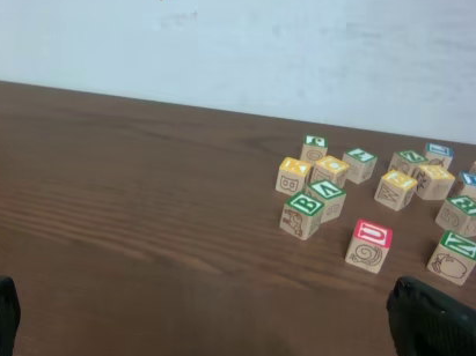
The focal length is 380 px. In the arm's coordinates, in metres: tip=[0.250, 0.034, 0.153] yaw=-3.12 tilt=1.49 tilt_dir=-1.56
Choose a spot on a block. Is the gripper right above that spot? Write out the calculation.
Block: pixel (368, 246)
Going straight down, the gripper lands: below the image
Offset right in the image ≈ 0.157 m
Offset up in the image ≈ 0.177 m
Image right, in the arm's axes = (cos(yaw), sin(yaw)) = (cos(-3.12), sin(-3.12)) = (-1.000, -0.022)
Image up, in the arm's axes = (-sin(yaw), cos(yaw)) = (0.022, -1.000)
Move = offset right × image right + offset up × image up = 0.157 × (-1.000, -0.022) + 0.177 × (0.022, -1.000) = (-0.153, -0.180) m
Target = tip + move = (0.250, 0.034) + (-0.153, -0.180) = (0.097, -0.146) m
Length of the move = √((-0.153)² + (-0.180)²) = 0.236 m
Lined up (within 0.02 m)? 0.236 ≥ 0.02, so no
